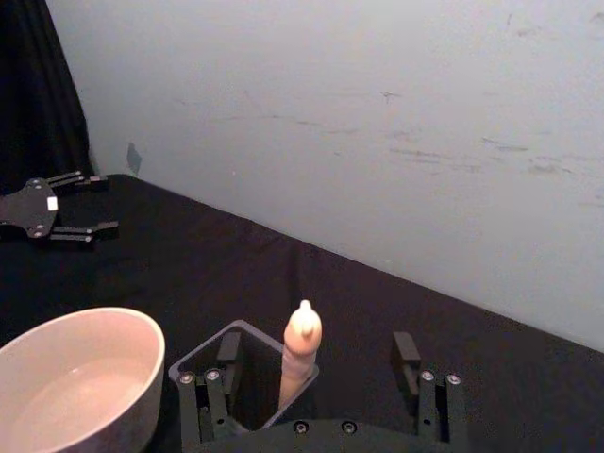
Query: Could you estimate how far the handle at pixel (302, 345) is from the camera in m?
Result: 0.164
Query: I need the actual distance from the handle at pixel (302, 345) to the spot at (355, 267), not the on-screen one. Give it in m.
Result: 0.332
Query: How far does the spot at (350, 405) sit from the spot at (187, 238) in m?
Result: 0.369
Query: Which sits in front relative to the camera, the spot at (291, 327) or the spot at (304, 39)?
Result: spot at (291, 327)
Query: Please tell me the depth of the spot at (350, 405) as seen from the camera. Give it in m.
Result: 0.309
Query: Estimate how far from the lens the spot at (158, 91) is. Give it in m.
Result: 0.669
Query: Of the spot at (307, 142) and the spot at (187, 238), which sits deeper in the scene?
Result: spot at (187, 238)
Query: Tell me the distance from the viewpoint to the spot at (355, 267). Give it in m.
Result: 0.489
